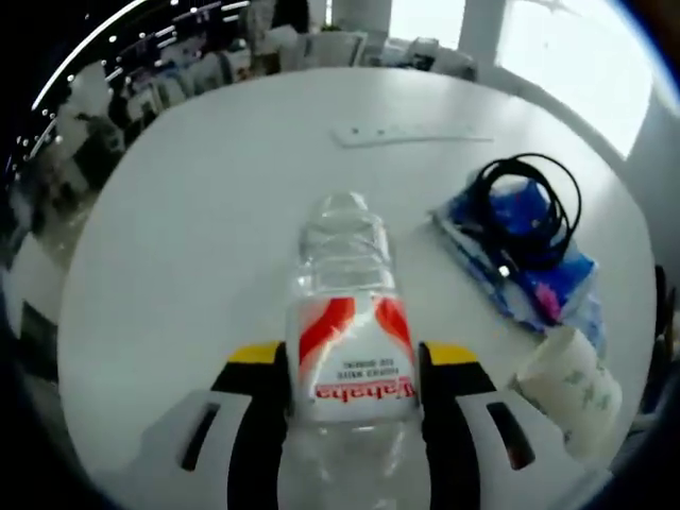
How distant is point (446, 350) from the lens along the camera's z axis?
0.289 feet

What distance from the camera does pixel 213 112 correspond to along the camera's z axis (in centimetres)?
36.2

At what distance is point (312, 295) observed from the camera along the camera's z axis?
0.101m

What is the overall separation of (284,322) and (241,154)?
8.61 inches

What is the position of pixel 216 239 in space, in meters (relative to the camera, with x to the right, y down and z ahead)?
(-0.111, -0.009, 0.165)

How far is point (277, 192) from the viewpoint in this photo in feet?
0.649

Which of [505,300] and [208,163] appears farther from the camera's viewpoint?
[208,163]

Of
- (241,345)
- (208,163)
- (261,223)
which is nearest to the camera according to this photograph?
(241,345)

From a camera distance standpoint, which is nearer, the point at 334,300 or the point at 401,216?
the point at 334,300

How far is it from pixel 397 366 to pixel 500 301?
0.108 meters

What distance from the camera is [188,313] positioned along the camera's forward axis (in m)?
0.127

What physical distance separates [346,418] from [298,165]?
0.225 meters

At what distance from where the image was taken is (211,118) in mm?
337

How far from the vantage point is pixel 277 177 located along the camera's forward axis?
0.691 ft

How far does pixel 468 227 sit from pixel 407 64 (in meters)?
2.634

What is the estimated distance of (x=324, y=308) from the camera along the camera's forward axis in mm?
95

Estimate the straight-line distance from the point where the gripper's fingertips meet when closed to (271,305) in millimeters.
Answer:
51

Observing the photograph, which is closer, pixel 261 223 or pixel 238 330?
pixel 238 330

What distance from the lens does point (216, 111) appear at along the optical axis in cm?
36.3

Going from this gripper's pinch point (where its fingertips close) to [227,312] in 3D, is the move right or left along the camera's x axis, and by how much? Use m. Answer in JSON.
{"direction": "left", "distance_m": 0.078}

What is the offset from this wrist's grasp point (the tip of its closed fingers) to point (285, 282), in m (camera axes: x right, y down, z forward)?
(-0.041, -0.029, 0.022)

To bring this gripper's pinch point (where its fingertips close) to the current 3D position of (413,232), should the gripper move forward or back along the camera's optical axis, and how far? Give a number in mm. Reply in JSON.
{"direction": "forward", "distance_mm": 51}

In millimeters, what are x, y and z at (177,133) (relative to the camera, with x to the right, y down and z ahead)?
(-349, -238, 312)

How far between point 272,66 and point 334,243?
1.278 m

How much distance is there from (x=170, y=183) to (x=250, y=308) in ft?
0.727

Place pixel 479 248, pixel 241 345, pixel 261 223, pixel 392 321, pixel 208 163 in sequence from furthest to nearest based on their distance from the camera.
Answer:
1. pixel 208 163
2. pixel 261 223
3. pixel 479 248
4. pixel 241 345
5. pixel 392 321

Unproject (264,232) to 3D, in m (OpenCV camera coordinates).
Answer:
(-0.068, -0.014, 0.170)
